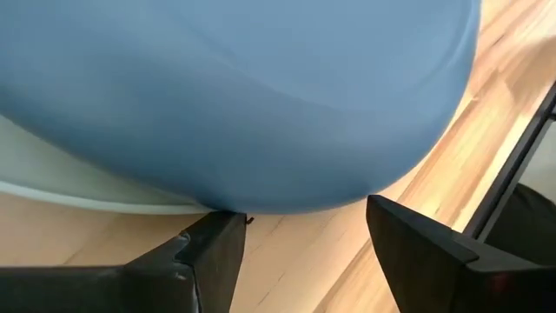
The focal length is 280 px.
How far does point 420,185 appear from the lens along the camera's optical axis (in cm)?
14.9

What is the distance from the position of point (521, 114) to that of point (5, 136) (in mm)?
276

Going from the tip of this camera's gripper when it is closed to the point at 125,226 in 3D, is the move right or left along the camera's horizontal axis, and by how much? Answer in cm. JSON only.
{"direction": "left", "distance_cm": 6.2}

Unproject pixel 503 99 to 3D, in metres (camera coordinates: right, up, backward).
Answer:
(0.149, 0.040, -0.186)

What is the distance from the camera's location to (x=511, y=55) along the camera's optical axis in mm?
193

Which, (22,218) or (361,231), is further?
(361,231)

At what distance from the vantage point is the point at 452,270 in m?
0.06

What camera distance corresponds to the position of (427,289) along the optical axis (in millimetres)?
69

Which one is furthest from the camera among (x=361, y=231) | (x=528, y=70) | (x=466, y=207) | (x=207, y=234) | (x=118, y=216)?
(x=528, y=70)

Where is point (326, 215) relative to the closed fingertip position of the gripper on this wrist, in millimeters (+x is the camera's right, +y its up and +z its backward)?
(10, -5, -14)

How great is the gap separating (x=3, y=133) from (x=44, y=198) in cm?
2.3

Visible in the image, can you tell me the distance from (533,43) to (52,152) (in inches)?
11.70

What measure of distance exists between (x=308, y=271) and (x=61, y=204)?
92mm

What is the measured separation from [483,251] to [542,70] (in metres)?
0.23

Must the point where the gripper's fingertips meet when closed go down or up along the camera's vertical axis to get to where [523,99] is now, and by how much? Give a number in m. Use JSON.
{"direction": "up", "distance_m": 0.062}

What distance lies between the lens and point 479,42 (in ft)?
0.58

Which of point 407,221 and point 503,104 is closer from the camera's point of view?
point 407,221

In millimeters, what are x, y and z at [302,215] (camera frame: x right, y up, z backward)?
(9, -23, -118)

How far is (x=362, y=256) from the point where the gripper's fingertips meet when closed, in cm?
4.4

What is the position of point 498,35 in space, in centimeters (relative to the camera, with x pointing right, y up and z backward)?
(14.6, 8.3, -18.7)

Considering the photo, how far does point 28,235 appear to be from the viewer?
0.08 meters

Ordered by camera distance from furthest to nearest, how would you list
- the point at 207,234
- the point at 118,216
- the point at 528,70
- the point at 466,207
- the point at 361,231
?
the point at 528,70
the point at 466,207
the point at 361,231
the point at 118,216
the point at 207,234

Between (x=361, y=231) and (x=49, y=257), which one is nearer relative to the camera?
(x=49, y=257)

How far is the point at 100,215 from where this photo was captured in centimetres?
9.0

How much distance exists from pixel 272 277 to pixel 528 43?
0.24 m

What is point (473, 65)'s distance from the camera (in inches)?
6.73

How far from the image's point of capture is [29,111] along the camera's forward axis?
0.246 ft
